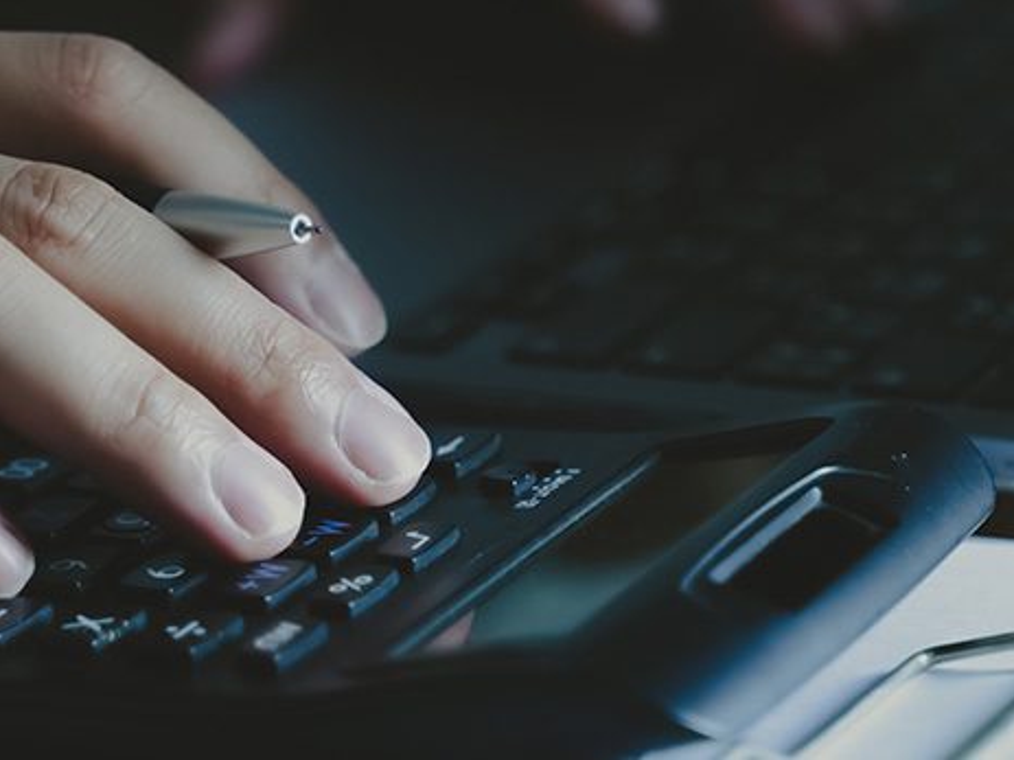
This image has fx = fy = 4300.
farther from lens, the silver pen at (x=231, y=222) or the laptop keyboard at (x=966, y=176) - The laptop keyboard
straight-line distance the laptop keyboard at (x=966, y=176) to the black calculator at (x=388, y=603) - 17.6 cm
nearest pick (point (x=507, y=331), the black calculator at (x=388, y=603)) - The black calculator at (x=388, y=603)
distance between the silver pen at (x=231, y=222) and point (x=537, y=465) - 5.3 cm
